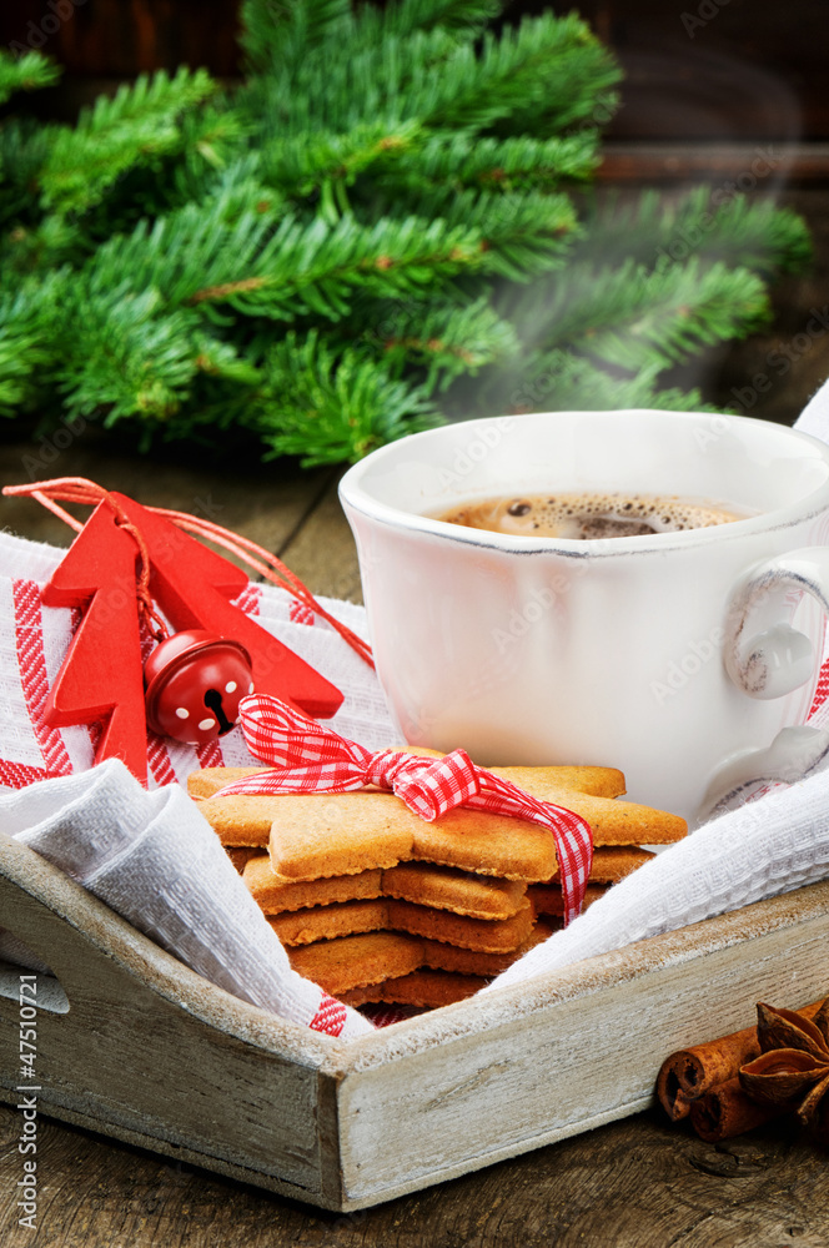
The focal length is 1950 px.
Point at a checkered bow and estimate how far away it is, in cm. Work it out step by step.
Pixel: (400, 776)
Opposite edges: (242, 728), (591, 848)
Apparent size = √((591 − 242)² + (848 − 728)²) = 369 px
Physical size ≈ 6.7 cm
Depth = focal length × physical size / apparent size = 1950 × 6.7 / 369 = 35.4 cm
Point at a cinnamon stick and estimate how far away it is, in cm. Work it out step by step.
Pixel: (728, 1112)
Opposite edges: (691, 1117), (784, 1108)
Apparent size = √((784 − 691)² + (1117 − 1108)²) = 93 px
Physical size ≈ 1.5 cm
Depth = focal length × physical size / apparent size = 1950 × 1.5 / 93 = 31.5 cm
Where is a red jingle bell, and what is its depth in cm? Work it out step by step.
Pixel: (196, 685)
Opposite edges: (167, 735), (225, 637)
Apparent size = √((225 − 167)² + (735 − 637)²) = 114 px
Physical size ≈ 2.3 cm
Depth = focal length × physical size / apparent size = 1950 × 2.3 / 114 = 39.3 cm
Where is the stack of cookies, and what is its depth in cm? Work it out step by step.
Pixel: (417, 877)
Opposite edges: (249, 885), (683, 833)
Apparent size = √((683 − 249)² + (885 − 833)²) = 437 px
Physical size ≈ 7.6 cm
Depth = focal length × physical size / apparent size = 1950 × 7.6 / 437 = 33.9 cm
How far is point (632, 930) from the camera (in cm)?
31.8
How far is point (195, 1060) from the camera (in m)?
0.302
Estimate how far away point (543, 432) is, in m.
0.421
